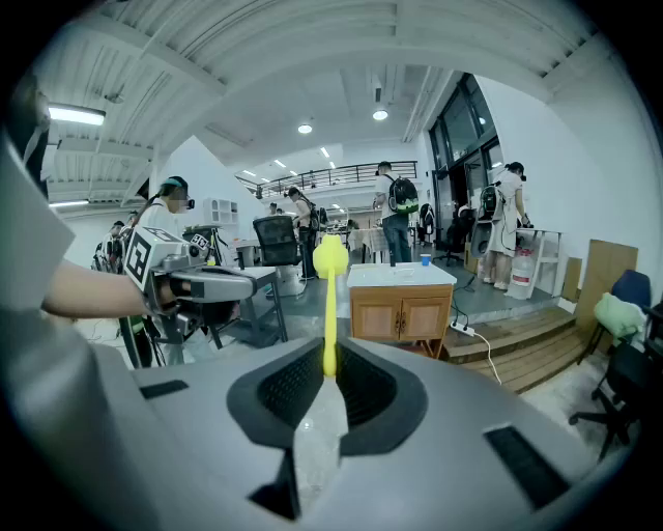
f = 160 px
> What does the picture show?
A gripper holds a long yellow utensil in a bright, white-walled workspace where several people stand among desks, chairs and a wooden cabinet.
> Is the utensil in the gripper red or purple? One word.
Yellow
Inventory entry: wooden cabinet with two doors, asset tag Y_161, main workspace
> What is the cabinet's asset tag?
Y_161
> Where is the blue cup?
The blue cup is on the white top of the wooden cabinet.
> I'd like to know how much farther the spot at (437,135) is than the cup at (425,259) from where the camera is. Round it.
Around 2.8 metres
